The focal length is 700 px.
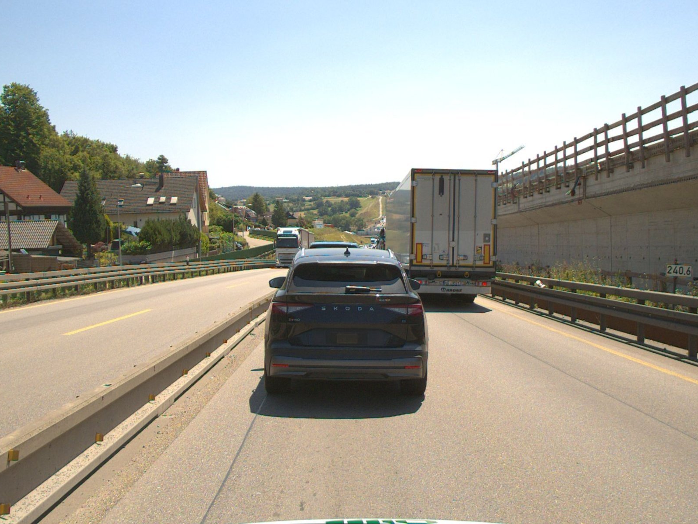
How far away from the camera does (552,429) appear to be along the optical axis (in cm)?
648

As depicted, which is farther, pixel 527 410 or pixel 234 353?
pixel 234 353

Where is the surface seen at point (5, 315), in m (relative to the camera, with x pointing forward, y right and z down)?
(18.12, -8.87, 1.30)

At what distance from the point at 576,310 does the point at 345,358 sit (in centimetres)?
1212

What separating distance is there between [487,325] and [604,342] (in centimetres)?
327

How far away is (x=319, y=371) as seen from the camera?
269 inches

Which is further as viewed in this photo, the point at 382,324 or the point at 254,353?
the point at 254,353

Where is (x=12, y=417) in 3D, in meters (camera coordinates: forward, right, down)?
(6.83, -3.27, 1.44)

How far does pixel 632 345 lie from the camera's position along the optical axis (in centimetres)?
1272

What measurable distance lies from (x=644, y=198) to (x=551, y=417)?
17173 millimetres

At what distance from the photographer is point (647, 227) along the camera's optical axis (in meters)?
23.2

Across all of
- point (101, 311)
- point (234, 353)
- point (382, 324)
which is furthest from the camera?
point (101, 311)

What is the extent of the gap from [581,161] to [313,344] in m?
21.4

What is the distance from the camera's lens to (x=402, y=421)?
22.2 feet

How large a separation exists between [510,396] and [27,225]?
59789mm

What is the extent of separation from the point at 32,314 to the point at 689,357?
50.6 feet

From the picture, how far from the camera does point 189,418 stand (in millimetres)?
6786

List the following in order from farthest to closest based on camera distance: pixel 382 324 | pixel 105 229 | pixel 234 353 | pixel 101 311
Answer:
1. pixel 105 229
2. pixel 101 311
3. pixel 234 353
4. pixel 382 324

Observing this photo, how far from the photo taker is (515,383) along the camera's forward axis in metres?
8.79

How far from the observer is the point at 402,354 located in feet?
22.9

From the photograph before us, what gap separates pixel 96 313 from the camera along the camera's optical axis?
60.4 feet

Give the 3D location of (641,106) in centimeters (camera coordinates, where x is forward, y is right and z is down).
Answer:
(2055, 853, -431)
